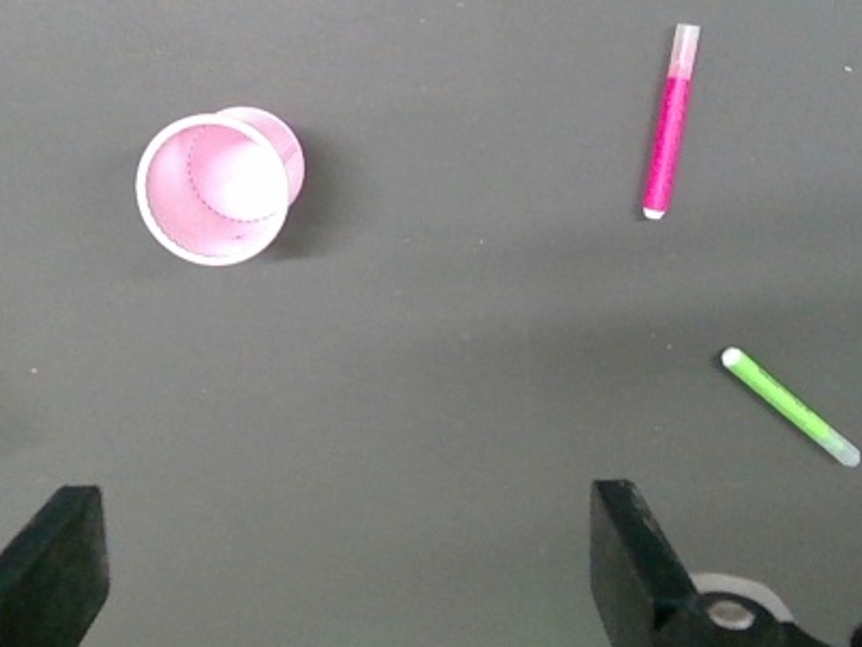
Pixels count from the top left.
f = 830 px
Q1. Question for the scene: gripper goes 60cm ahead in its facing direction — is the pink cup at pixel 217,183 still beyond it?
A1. no

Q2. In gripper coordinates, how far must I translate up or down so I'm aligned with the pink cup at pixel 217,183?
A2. Shift 5.4cm up.

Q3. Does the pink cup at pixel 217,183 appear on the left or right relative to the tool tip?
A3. The pink cup at pixel 217,183? left.

